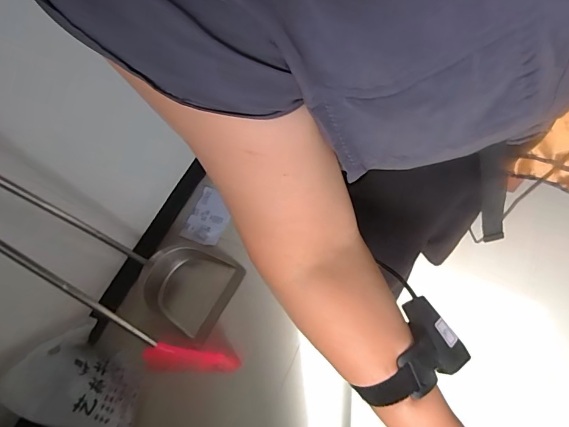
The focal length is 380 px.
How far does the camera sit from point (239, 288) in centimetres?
124.2

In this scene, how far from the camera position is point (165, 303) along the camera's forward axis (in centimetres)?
126.3

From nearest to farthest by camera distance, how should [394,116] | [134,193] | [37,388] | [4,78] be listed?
[394,116], [4,78], [37,388], [134,193]

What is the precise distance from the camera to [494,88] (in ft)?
0.555

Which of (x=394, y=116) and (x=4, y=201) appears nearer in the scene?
(x=394, y=116)

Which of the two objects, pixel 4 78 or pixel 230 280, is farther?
pixel 230 280

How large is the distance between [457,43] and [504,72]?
0.031 metres

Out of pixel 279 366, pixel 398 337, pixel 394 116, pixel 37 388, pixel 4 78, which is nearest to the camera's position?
pixel 394 116

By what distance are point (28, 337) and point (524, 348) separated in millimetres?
1381

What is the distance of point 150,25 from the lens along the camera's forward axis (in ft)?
0.469

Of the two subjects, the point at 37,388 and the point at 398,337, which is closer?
the point at 398,337

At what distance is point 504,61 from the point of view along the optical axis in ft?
0.528

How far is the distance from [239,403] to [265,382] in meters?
0.086

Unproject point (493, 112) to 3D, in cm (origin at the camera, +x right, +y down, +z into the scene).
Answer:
(10.7, -5.2, 17.8)

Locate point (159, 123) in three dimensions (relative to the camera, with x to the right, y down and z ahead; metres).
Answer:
(-0.411, -0.307, 1.324)

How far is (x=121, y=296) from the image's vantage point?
50.32 inches

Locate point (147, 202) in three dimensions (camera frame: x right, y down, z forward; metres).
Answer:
(-0.435, -0.042, 1.301)

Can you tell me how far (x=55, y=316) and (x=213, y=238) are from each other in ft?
1.556

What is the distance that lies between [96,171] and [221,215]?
0.409 meters

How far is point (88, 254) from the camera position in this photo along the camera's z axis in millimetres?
1164

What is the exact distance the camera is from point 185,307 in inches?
49.31

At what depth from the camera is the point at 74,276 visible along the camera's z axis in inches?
44.60

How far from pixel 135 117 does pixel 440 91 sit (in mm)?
1233
